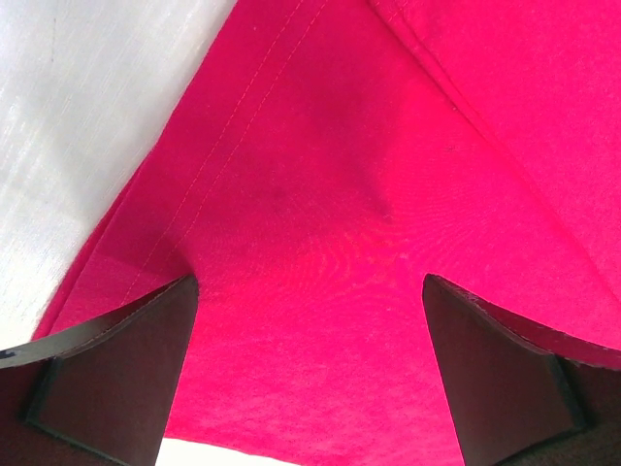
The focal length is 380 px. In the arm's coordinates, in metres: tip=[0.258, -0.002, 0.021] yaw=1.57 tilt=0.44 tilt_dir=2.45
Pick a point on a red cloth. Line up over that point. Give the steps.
Red cloth: pixel (354, 148)
Going straight down, the gripper lands at: (303, 273)
Gap right in the picture ≈ 0.019 m
Gap up in the picture ≈ 0.050 m
Picture right, in the arm's axes = (cos(yaw), sin(yaw)) = (cos(1.57), sin(1.57)) = (0.001, 1.000)
Picture up, in the arm's axes = (-sin(yaw), cos(yaw)) = (-1.000, 0.001)
Move = gap right × picture right + gap up × picture up = 0.019 × (0.001, 1.000) + 0.050 × (-1.000, 0.001) = (-0.050, 0.019) m
Target = tip + move = (0.258, -0.002) + (-0.050, 0.019) = (0.208, 0.017) m
Distance to move = √((-0.050)² + 0.019²) = 0.053 m
Lined up to begin with (within 0.02 m)? 0.053 ≥ 0.02, so no
